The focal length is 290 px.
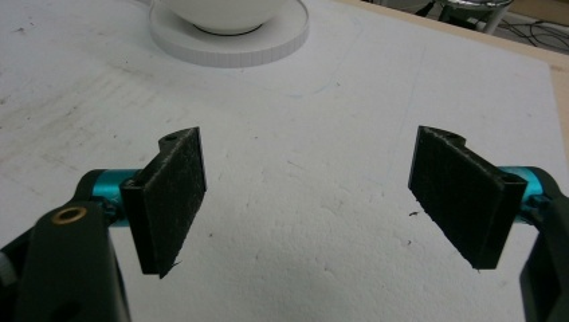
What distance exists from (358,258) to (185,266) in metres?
0.094

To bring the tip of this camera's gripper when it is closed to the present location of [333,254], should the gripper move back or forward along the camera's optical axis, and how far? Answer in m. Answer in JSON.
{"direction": "forward", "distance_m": 0.050}

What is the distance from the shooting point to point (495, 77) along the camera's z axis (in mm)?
285

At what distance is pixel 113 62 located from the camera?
0.261m

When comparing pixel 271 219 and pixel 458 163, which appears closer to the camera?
pixel 458 163

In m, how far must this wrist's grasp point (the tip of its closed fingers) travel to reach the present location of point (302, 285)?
0.070

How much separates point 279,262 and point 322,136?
0.329ft

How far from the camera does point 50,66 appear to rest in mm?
252

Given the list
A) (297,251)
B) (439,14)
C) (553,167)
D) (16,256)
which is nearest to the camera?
(16,256)

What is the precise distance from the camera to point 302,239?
0.547ft

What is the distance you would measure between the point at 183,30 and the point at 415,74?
8.91 inches

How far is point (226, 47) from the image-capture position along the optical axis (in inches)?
10.39

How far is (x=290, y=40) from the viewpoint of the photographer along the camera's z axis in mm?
281

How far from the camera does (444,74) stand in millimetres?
281

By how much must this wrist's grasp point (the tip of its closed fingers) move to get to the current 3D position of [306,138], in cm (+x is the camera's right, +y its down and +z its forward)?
(0.8, -2.3, 10.4)

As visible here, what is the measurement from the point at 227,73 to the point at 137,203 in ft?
0.690

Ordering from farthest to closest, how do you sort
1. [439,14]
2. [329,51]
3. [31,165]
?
[439,14] > [329,51] > [31,165]

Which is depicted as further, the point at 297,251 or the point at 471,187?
the point at 297,251

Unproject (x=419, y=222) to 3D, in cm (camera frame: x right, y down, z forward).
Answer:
(8.3, 3.8, 17.8)

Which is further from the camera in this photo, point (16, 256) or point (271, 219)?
point (271, 219)

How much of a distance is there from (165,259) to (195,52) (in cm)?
22.6

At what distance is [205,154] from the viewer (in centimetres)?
20.1

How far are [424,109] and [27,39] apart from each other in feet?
1.218

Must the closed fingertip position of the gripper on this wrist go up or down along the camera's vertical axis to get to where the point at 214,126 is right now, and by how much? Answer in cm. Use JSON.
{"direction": "up", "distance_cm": 3.2}

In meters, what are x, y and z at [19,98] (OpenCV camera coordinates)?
(-0.205, -0.048, 0.225)

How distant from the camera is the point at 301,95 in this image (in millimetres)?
247

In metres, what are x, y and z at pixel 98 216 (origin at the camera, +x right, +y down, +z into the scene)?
(-0.042, 0.013, 0.066)
